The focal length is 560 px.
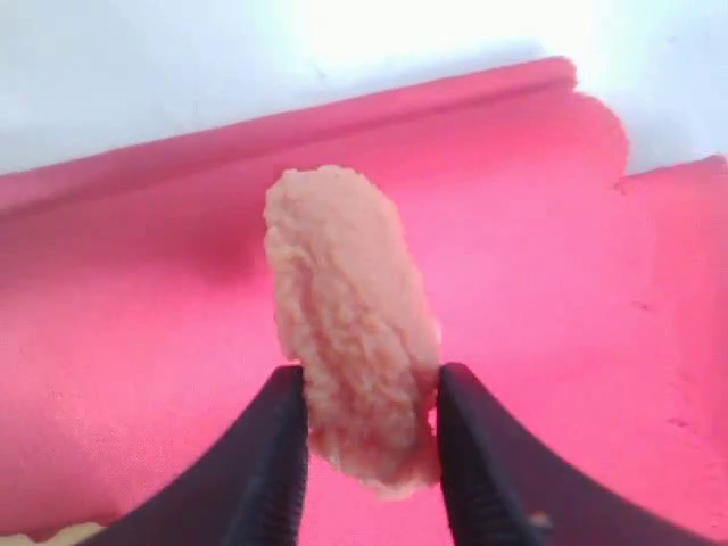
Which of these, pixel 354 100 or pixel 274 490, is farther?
pixel 354 100

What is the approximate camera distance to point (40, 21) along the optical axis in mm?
173

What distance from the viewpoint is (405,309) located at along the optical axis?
0.11 m

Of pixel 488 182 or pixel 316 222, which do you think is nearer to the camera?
pixel 316 222

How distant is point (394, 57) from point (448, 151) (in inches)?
1.61

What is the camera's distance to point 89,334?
0.495 feet

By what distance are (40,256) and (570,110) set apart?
16.4 cm

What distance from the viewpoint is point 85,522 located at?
0.14 meters

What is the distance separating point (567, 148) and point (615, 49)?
61mm

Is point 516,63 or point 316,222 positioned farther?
point 516,63

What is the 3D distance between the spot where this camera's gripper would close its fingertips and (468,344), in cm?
5.7

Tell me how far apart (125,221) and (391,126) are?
8.5cm

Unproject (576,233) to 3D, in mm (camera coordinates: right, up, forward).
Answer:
(68, 6, 178)

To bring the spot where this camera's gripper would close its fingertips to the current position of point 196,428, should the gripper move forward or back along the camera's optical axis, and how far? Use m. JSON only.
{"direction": "forward", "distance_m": 0.031}

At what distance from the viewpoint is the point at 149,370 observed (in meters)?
0.15

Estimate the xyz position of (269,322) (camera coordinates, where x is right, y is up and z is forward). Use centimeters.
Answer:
(-2.7, -2.0, 16.0)

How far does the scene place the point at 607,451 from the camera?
0.555 feet

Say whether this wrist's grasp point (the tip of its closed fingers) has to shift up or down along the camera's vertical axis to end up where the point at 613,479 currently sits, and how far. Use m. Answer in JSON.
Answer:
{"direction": "down", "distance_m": 0.034}

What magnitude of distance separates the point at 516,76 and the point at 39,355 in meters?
0.17

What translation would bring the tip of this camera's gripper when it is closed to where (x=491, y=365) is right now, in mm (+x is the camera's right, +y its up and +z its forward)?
(37, -1, 48)

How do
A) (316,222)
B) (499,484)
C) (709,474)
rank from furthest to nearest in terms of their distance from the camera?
(709,474)
(316,222)
(499,484)

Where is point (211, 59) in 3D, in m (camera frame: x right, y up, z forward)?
(-0.048, 0.061, 0.181)

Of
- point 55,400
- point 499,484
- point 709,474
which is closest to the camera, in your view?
point 499,484

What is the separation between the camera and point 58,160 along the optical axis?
0.543ft

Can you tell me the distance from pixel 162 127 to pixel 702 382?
0.19 meters

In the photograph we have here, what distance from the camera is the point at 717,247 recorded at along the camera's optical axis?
186 mm

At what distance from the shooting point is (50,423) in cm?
14.5
